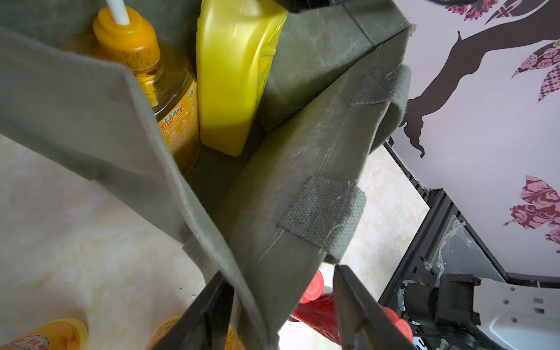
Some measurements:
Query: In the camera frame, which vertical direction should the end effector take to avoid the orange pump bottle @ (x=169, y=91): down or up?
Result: down
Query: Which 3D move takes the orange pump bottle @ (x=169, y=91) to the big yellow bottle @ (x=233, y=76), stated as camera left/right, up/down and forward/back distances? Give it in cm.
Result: right 4.9 cm / up 2.3 cm / forward 2.5 cm
